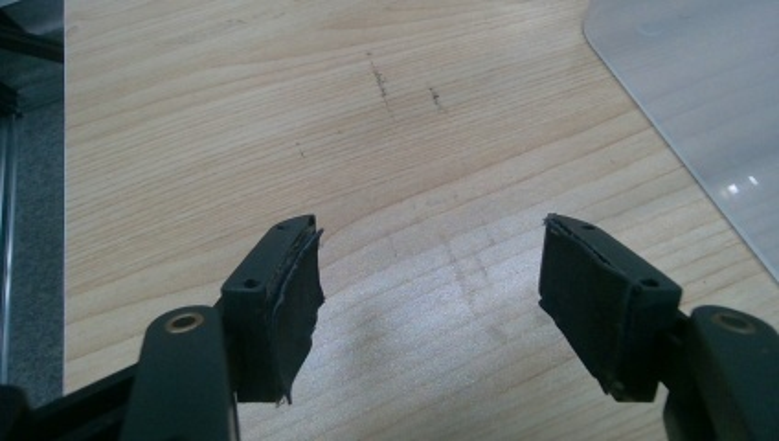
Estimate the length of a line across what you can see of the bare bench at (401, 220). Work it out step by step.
Real size ~ 25.7 cm
Opposite edges: (67, 220), (722, 220)
Apparent size = 722 - 67 = 655 px
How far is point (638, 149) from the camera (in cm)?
15.5
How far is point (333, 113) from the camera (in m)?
0.177
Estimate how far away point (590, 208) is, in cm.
14.7
